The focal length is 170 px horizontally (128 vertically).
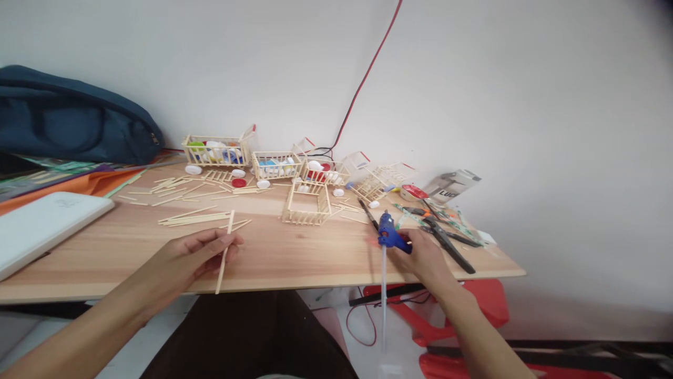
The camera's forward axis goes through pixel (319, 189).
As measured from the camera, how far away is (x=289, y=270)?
0.916 feet

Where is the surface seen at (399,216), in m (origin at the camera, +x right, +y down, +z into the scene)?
(0.236, 0.107, 0.489)

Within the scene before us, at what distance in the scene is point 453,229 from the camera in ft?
1.675

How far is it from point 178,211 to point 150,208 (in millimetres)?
43

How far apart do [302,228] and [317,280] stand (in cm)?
12.2

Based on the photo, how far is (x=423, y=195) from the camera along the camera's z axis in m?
0.610

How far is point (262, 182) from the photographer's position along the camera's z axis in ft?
1.367

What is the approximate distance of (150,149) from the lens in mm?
345

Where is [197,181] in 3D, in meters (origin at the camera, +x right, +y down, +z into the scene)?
(-0.281, -0.026, 0.384)

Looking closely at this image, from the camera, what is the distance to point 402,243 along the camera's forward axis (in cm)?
33.4

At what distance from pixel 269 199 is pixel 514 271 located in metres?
0.673

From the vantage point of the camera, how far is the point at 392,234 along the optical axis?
1.114 feet

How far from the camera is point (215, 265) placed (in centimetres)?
24.0

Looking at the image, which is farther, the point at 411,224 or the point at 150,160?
the point at 411,224

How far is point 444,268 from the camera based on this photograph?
0.275 meters

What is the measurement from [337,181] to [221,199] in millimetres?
294

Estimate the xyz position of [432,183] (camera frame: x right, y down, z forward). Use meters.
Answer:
(0.435, -0.031, 0.640)

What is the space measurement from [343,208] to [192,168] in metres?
0.387

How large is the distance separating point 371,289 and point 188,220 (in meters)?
1.065
